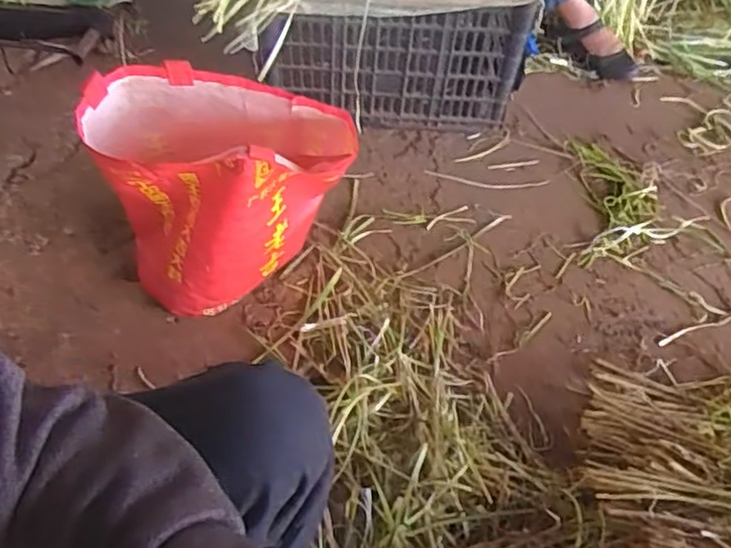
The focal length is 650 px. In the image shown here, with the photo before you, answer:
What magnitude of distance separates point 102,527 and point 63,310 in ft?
2.531

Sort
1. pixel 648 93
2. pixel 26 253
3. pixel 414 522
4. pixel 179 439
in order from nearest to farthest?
pixel 179 439 → pixel 414 522 → pixel 26 253 → pixel 648 93

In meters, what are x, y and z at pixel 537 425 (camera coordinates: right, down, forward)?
(0.255, 0.225, 0.963)

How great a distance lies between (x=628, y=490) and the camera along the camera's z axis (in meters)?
0.819

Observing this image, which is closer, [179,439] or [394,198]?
[179,439]

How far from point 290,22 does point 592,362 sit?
78.3 centimetres

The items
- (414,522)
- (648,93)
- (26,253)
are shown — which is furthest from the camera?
(648,93)

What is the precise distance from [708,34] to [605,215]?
2.238 feet

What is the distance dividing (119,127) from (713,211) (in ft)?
3.624

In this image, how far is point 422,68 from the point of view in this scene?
4.162ft

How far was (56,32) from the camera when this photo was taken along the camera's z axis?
3.904 ft

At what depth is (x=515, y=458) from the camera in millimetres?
905

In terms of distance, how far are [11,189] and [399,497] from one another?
2.991 ft

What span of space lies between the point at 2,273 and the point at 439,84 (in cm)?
86.9

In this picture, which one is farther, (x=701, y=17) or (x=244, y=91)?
(x=701, y=17)

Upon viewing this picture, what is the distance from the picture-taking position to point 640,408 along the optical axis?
38.55 inches

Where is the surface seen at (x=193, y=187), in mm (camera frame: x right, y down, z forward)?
(-238, -120, 897)

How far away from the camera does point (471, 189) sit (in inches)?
49.81

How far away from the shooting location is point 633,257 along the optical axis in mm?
1189

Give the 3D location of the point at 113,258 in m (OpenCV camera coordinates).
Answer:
(-0.427, -0.026, 1.097)

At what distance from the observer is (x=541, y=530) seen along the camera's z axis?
0.826m

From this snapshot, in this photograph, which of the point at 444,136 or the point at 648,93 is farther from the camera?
the point at 648,93

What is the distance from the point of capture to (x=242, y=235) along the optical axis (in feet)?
2.900
